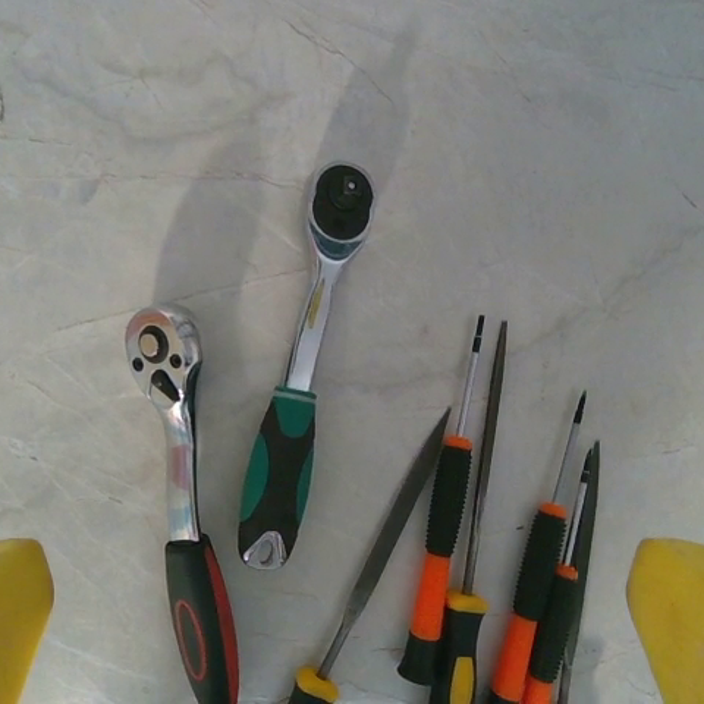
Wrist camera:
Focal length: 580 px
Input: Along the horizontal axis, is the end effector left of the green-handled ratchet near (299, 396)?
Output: No
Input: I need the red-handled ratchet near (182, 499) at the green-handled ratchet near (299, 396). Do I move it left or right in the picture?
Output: right
